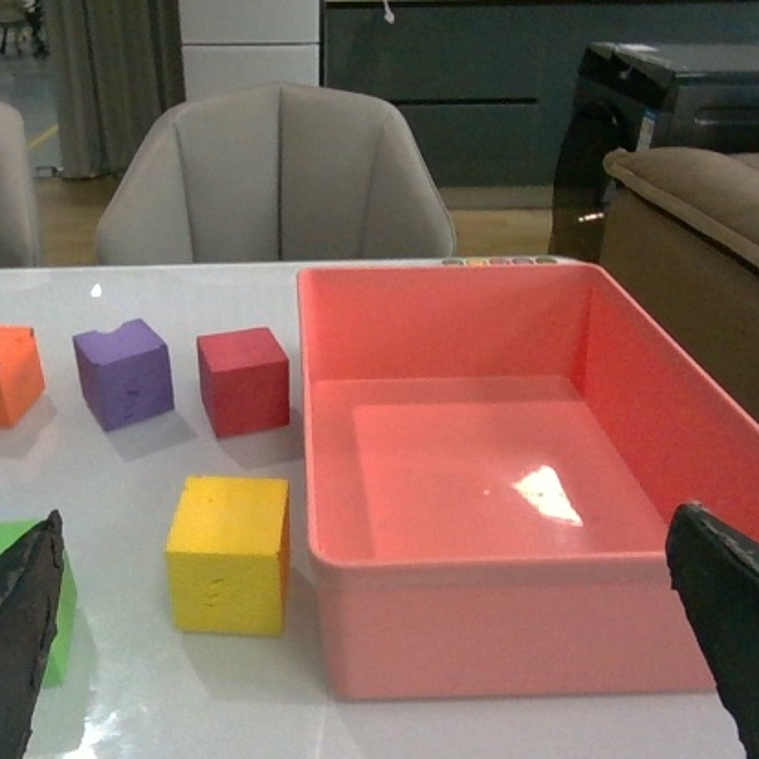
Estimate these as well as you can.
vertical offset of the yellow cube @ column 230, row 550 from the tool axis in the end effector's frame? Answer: The gripper should go 0.202 meters down.
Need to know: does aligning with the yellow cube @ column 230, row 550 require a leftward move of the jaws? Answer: yes
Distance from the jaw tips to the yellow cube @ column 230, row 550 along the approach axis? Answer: Close to 0.203 meters.
